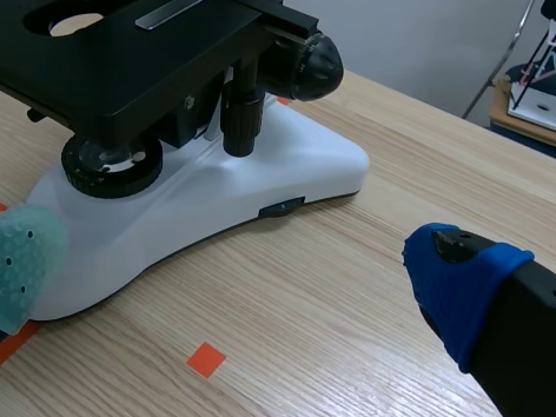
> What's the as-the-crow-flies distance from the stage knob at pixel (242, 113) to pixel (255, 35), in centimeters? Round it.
I'd say 6 cm.
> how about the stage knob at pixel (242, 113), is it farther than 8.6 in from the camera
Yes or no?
yes
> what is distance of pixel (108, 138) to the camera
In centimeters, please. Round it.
It's roughly 18 cm from the lens.
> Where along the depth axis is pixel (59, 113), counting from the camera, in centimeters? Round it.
18 cm from the camera.
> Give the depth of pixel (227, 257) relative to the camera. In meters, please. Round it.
The camera is 0.37 m from pixel (227, 257).
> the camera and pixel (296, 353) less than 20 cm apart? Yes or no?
no
